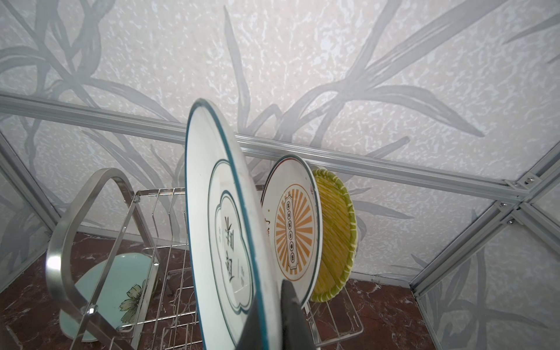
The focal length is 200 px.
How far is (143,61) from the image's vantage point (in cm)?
36.6

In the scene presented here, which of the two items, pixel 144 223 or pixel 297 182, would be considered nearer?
pixel 297 182

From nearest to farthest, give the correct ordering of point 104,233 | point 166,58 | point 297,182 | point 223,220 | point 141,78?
1. point 223,220
2. point 297,182
3. point 166,58
4. point 141,78
5. point 104,233

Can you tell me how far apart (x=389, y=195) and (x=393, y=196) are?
0.034ft

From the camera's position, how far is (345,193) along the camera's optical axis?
0.818ft

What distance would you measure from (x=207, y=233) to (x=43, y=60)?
492 mm

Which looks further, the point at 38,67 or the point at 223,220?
the point at 38,67

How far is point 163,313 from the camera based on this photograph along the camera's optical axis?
1.629ft

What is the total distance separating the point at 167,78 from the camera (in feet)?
1.243

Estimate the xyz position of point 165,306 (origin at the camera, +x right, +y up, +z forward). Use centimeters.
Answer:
(-27.5, -31.3, 50.8)

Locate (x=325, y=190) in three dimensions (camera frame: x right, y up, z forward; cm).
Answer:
(8.0, -1.9, 29.8)

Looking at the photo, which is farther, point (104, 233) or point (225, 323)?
point (104, 233)

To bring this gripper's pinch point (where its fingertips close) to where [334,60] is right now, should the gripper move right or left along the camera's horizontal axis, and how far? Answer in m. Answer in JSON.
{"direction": "right", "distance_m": 0.106}

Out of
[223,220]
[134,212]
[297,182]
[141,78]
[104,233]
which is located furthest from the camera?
[104,233]

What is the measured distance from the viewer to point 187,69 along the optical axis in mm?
367

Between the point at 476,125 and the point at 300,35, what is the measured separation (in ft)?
1.198

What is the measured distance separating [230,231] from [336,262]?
16.3 centimetres

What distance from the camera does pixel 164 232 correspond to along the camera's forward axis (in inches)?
25.62

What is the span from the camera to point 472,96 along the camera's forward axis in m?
0.346

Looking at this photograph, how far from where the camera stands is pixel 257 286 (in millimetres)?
64

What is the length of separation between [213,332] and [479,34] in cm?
51.1

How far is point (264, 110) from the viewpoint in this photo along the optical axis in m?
0.397

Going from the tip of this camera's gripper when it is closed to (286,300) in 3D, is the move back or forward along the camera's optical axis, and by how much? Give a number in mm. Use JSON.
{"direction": "back", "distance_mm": 17}

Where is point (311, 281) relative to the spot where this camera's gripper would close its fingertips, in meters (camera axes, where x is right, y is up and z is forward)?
(0.040, -0.048, 0.104)

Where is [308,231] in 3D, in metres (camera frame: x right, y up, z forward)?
(0.044, -0.062, 0.240)

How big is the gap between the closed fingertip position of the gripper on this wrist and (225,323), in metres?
0.102

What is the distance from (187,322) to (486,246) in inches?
29.91
